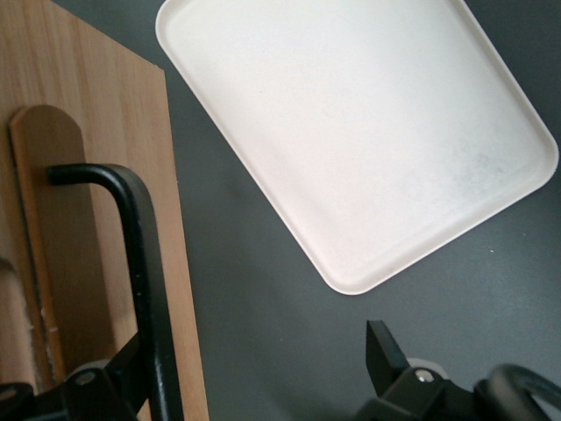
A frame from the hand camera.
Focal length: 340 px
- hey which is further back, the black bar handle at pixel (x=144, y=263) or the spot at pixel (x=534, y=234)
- The spot at pixel (x=534, y=234)
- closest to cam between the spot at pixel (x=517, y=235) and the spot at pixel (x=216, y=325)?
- The spot at pixel (x=517, y=235)
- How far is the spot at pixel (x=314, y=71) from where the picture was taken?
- Approximately 360 mm
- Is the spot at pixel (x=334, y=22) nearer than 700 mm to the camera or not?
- Yes
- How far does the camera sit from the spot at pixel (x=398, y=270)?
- Approximately 378 mm
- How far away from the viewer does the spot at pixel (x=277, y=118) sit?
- Approximately 372 mm
